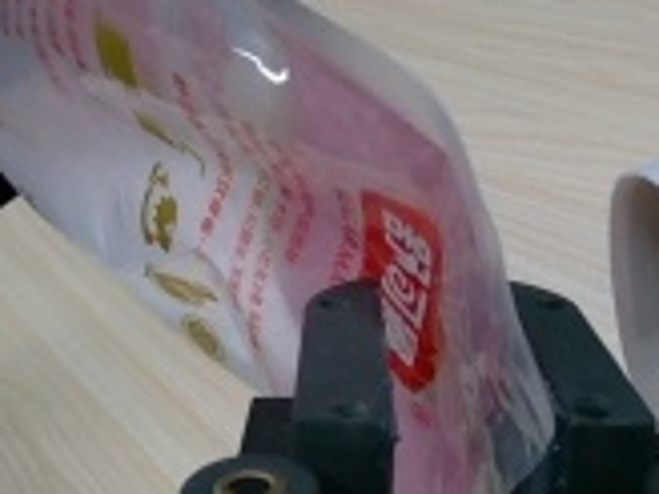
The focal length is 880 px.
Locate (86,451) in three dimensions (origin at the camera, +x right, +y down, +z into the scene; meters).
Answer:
(-0.112, 0.095, 0.402)

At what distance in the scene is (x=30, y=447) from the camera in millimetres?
419

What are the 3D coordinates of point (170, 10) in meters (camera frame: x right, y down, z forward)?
(-0.018, -0.027, 0.102)

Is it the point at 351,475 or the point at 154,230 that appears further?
the point at 154,230

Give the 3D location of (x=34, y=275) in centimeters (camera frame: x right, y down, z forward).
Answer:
(-17.8, 1.8, 53.4)

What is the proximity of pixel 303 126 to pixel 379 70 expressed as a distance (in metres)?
0.011

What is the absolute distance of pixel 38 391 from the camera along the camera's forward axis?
17.65 inches

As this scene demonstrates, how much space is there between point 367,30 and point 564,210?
266 mm

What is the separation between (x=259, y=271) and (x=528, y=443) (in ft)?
0.159

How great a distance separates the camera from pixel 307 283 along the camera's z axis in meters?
0.114

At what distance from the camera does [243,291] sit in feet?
0.403

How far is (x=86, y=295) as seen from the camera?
49.9cm

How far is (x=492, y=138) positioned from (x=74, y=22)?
1.240 feet

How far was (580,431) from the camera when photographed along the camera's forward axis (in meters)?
0.074

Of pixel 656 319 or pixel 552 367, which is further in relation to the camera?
pixel 656 319

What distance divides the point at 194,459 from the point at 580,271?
7.33 inches

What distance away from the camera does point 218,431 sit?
38.2cm

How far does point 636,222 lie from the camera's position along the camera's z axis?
0.533 feet

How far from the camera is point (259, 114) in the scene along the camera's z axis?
101 mm

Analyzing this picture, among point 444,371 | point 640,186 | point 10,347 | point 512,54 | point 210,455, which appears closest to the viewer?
point 444,371

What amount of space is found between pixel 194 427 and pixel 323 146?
31.0 centimetres

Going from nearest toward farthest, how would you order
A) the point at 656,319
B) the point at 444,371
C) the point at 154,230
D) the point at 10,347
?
1. the point at 444,371
2. the point at 154,230
3. the point at 656,319
4. the point at 10,347

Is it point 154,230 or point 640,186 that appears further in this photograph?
point 640,186
